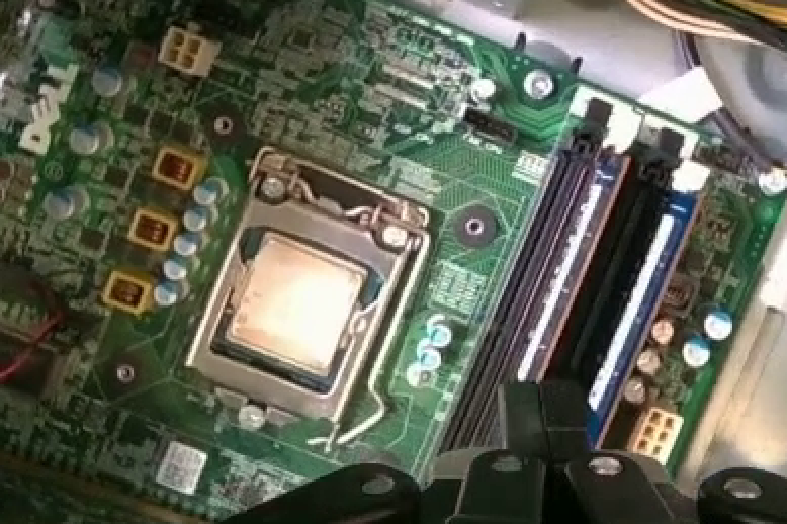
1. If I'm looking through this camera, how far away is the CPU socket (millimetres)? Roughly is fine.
Roughly 219 millimeters
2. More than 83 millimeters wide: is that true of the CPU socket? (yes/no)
No
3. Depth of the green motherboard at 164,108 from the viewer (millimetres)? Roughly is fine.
Roughly 220 millimeters
